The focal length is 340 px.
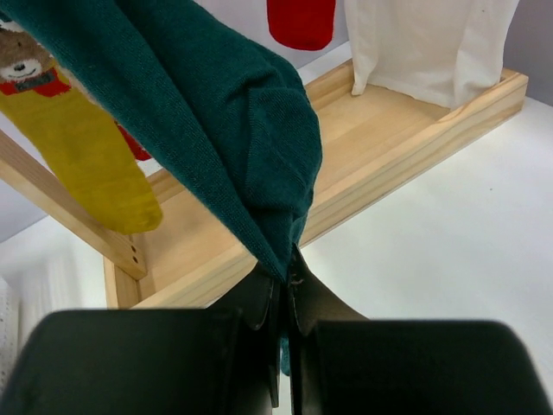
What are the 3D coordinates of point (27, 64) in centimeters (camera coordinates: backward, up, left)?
(-23.8, 10.2, 18.1)

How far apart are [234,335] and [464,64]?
45.9cm

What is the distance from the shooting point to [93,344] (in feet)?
0.107

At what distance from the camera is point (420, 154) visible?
401mm

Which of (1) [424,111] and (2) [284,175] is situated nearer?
(2) [284,175]

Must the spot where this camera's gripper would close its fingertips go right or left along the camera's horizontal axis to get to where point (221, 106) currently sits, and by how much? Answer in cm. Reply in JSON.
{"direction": "left", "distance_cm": 2.0}

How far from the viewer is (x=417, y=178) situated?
423 millimetres

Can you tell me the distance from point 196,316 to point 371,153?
0.463 meters

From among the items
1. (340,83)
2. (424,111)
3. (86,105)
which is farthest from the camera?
(340,83)

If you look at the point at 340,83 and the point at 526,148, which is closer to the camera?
the point at 526,148

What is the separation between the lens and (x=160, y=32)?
10.7 cm

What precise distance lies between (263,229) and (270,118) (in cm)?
3.7

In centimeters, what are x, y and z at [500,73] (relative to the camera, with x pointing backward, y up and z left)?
(-38.8, 15.7, -25.5)

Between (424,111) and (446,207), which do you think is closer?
(446,207)

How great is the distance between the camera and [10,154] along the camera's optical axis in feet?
1.051

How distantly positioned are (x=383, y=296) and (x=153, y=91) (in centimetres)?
31.0

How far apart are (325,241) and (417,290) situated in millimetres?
119

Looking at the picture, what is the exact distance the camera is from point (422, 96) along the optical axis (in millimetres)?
500

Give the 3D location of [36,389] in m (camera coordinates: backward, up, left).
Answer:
(-0.030, -0.016, 0.022)

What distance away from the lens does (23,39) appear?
0.224 meters

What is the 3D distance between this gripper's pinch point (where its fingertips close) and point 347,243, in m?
0.261

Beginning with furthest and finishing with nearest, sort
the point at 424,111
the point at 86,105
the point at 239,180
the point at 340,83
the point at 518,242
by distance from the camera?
1. the point at 340,83
2. the point at 424,111
3. the point at 518,242
4. the point at 86,105
5. the point at 239,180

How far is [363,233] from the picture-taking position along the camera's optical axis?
399 millimetres

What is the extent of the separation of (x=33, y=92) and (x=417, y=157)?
39.0cm

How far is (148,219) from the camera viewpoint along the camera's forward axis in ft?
1.371

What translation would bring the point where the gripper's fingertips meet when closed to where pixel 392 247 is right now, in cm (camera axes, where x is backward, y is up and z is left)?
(-22.5, -2.5, -12.3)

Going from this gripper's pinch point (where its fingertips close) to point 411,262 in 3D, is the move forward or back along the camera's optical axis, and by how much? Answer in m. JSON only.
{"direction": "forward", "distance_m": 0.207}
